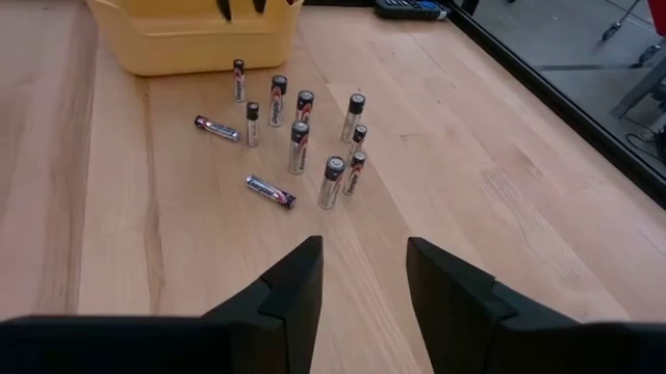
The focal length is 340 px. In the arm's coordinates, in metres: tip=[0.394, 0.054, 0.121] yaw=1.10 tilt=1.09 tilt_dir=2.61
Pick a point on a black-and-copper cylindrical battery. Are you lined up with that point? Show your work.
Black-and-copper cylindrical battery: at (299, 128)
Where the gripper would land if lowered vertically: (328, 357)
Error right in the image ≈ -0.031 m
Error up in the image ≈ 0.150 m
Image right, in the arm's axes = (cos(yaw), sin(yaw)) = (cos(1.10), sin(1.10)) = (0.454, 0.891)
Image up, in the arm's axes = (-sin(yaw), cos(yaw)) = (-0.891, 0.454)
Move = error right * image right + error up * image up = -0.031 * (0.454, 0.891) + 0.150 * (-0.891, 0.454) = (-0.148, 0.040) m
New position = tip + move = (0.394, 0.054) + (-0.148, 0.040) = (0.246, 0.094) m
Distance to move = sqrt((-0.148)^2 + 0.040^2) = 0.153 m
Lined up (within 0.02 m)? 0.153 >= 0.02, so no
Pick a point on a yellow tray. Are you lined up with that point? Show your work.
Yellow tray: at (172, 36)
Where the gripper would land if lowered vertically: (328, 357)
Error right in the image ≈ -0.158 m
Error up in the image ≈ 0.255 m
Image right, in the arm's axes = (cos(yaw), sin(yaw)) = (cos(1.10), sin(1.10)) = (0.454, 0.891)
Image up, in the arm's axes = (-sin(yaw), cos(yaw)) = (-0.891, 0.454)
Move = error right * image right + error up * image up = -0.158 * (0.454, 0.891) + 0.255 * (-0.891, 0.454) = (-0.299, -0.025) m
New position = tip + move = (0.394, 0.054) + (-0.299, -0.025) = (0.095, 0.029) m
Distance to move = sqrt((-0.299)^2 + (-0.025)^2) = 0.300 m
Lined up (within 0.02 m)? 0.300 >= 0.02, so no
